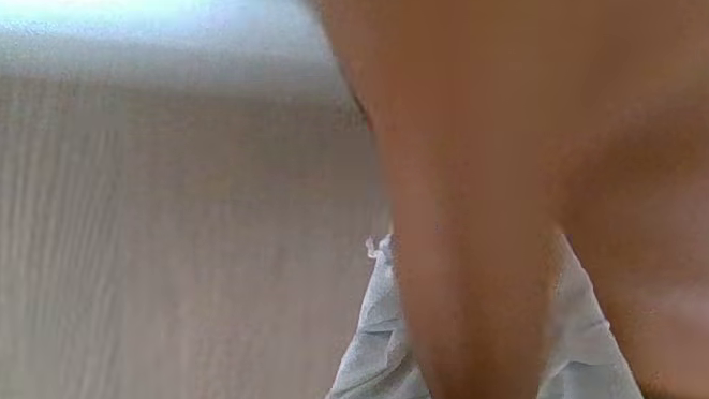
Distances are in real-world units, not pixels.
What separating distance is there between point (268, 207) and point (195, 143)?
0.134 feet

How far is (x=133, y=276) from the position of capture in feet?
0.988

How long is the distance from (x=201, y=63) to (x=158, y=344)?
0.447 feet

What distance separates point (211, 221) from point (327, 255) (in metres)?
0.053

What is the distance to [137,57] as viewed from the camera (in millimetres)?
229

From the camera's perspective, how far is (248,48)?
23.2cm

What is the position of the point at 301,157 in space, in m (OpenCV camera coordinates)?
(-0.022, -0.018, 0.308)

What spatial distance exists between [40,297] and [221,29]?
0.475 ft

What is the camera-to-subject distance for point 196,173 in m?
0.301

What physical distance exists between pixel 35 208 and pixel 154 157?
0.051 m

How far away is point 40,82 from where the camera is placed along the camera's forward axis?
0.925 ft

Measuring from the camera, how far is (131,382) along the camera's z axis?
0.308 m

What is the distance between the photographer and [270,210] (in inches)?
12.19

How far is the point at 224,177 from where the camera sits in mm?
303

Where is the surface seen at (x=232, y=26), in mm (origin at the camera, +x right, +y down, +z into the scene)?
(-38, -55, 229)

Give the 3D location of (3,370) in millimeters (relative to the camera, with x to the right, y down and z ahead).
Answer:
(-146, 72, 296)

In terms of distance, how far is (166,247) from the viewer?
30.2cm
